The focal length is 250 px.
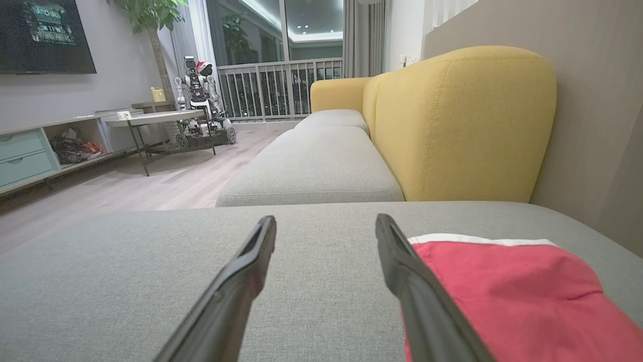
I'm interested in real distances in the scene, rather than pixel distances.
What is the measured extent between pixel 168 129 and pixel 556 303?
407.5 centimetres

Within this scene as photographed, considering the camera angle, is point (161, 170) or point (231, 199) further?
point (161, 170)

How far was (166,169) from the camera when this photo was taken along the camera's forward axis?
226.2 centimetres

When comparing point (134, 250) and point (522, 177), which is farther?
point (522, 177)

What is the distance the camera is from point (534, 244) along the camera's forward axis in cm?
24.2

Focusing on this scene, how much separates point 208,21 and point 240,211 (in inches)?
175.30

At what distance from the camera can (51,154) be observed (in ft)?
5.885

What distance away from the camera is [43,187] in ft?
6.483

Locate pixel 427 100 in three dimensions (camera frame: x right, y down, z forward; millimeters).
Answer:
(257, -245, 599)

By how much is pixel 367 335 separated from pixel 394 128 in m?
0.822

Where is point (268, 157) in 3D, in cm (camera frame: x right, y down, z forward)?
(-20.5, -17.0, 95.4)

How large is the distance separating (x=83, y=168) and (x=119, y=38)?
1554mm

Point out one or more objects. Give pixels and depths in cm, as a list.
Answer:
- garment [507, 291]: 19.4 cm
- low table [151, 121]: 202.6 cm

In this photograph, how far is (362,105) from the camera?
2694 millimetres

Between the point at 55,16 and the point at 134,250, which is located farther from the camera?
the point at 55,16

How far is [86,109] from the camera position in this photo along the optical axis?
233.6cm

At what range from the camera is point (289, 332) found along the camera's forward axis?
0.820ft

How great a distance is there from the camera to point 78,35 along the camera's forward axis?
2.195 metres
